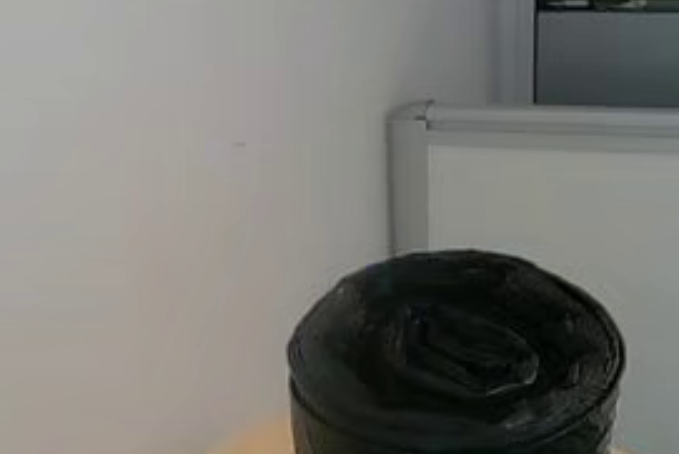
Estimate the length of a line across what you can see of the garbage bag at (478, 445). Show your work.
Physical size ≈ 4.6 cm
Edge pixels: (296, 445), (610, 445)
Apparent size = 610 - 296 = 314 px
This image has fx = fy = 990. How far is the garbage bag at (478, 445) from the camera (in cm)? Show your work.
Distance from the camera = focal length × physical size / apparent size = 990 × 4.6 / 314 = 14.5 cm
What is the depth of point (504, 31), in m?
0.994
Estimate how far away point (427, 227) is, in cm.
87.3
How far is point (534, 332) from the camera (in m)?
0.144
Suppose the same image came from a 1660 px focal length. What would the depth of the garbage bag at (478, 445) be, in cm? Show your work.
Distance from the camera = focal length × physical size / apparent size = 1660 × 4.6 / 314 = 24.3 cm
